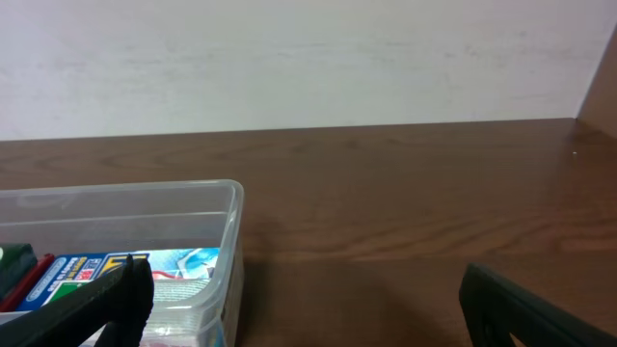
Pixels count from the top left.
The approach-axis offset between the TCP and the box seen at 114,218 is 17.4 centimeters.
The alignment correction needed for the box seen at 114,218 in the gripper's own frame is 18.0 centimeters to the left and 8.9 centimeters down.
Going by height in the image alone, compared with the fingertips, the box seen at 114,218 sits higher.
